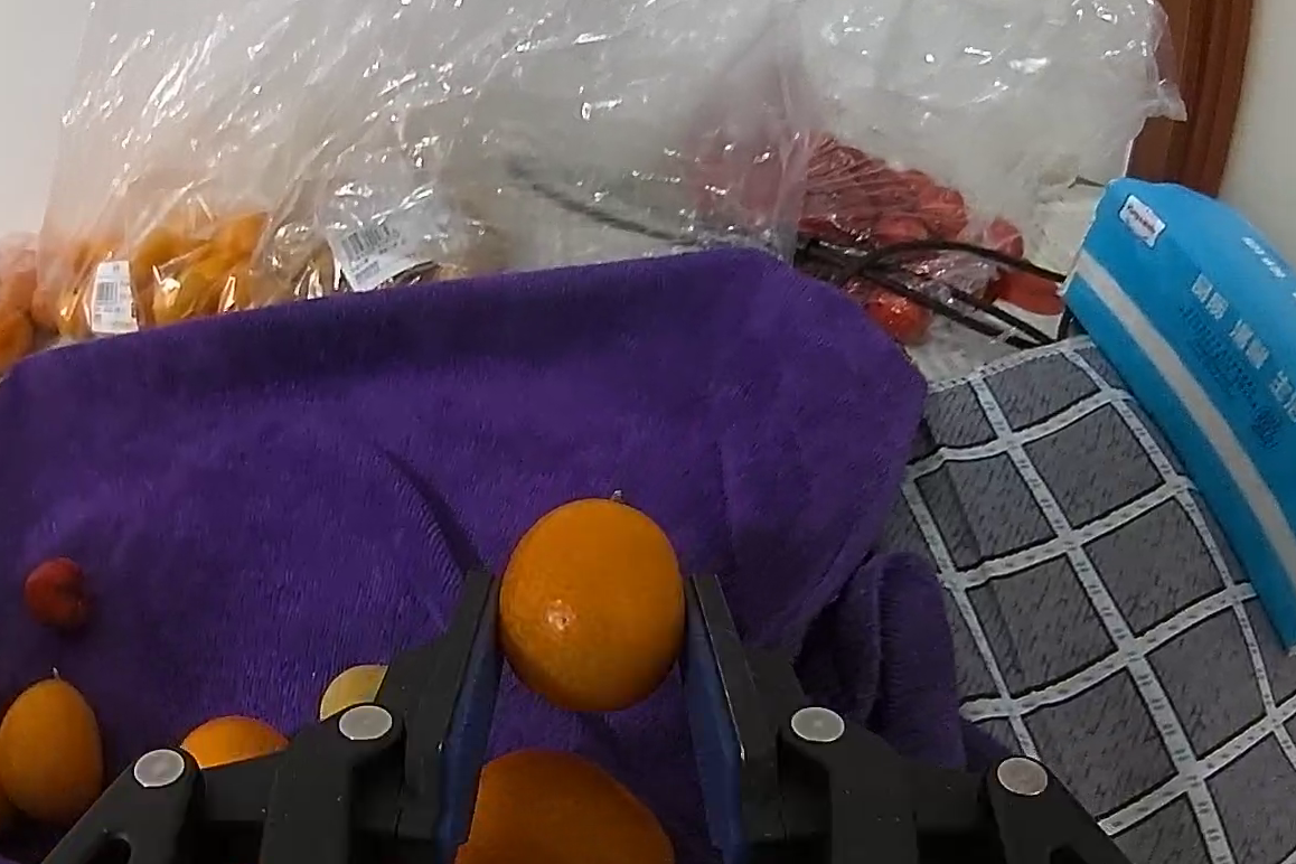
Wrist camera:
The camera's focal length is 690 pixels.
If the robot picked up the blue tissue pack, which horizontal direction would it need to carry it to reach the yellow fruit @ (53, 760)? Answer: left
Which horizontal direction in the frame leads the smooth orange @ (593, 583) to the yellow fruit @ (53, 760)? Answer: left
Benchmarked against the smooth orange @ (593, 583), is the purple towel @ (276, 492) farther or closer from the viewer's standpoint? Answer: farther
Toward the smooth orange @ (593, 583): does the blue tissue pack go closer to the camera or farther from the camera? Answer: closer
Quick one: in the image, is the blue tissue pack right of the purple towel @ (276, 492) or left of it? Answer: right
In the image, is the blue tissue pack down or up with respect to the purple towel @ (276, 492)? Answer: up
